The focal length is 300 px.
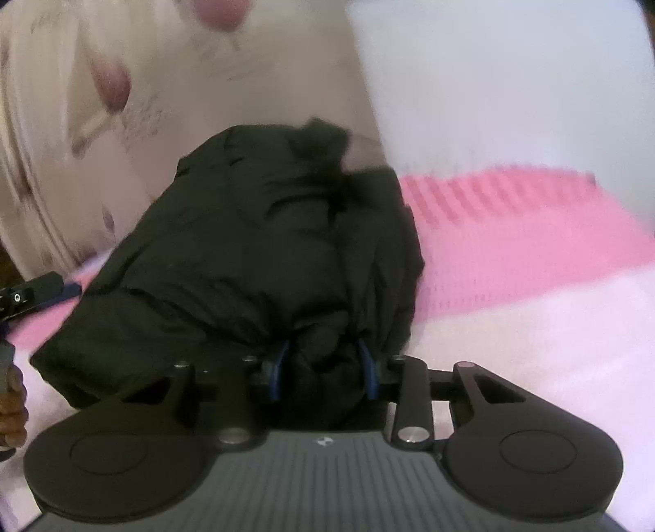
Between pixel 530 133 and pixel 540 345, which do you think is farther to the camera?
pixel 530 133

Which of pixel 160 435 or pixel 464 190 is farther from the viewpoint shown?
pixel 464 190

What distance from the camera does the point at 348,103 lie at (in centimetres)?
42.2

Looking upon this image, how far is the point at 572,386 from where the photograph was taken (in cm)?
12.3

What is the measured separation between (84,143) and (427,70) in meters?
0.778

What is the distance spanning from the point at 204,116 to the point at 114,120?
0.195 meters

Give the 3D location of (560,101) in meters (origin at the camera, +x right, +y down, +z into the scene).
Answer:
(0.391, -0.288, 0.331)

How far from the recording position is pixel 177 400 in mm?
68

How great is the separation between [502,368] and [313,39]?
1.536 ft

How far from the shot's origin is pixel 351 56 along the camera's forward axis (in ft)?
1.227

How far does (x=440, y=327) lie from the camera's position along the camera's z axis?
19.8 centimetres

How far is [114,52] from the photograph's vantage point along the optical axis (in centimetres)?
35.1

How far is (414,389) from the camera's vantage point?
75mm

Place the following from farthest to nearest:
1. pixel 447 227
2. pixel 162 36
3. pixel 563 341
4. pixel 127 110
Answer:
pixel 127 110 > pixel 162 36 > pixel 447 227 > pixel 563 341

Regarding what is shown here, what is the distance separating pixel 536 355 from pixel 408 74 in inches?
16.84

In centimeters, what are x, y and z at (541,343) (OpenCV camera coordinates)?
(13.7, 4.2, 15.5)

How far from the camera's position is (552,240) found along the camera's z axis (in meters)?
0.228

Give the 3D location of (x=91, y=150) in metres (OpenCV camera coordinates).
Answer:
(-0.580, -0.313, 0.555)

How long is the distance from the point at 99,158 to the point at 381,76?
2.188ft

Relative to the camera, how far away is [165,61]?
0.393 m

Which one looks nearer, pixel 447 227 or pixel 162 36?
pixel 447 227

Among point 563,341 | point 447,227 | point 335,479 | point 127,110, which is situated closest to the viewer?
point 335,479
